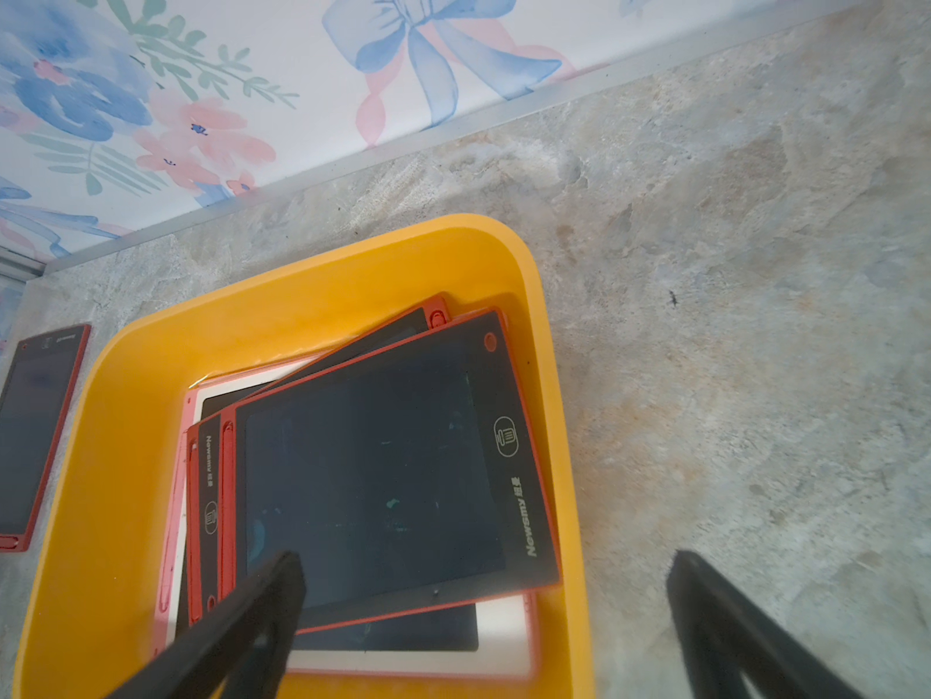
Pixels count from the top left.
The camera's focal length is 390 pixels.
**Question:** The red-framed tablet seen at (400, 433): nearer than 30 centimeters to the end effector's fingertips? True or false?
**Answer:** True

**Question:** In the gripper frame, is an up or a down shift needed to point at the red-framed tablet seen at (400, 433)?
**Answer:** For pointing at the red-framed tablet seen at (400, 433), the required vertical shift in the tool frame is down.

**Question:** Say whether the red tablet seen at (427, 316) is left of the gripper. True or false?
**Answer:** True

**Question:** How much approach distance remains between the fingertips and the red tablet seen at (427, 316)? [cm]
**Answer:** Ignoring sideways offset, the red tablet seen at (427, 316) is ahead of the fingertips along the gripper's pointing direction by 16.8 centimeters.

